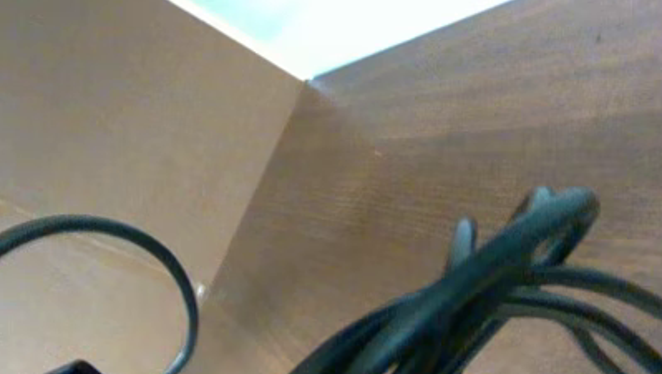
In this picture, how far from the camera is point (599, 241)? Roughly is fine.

0.33 m

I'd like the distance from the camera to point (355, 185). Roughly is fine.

0.64 m

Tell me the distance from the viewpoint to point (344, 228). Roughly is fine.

0.61 m

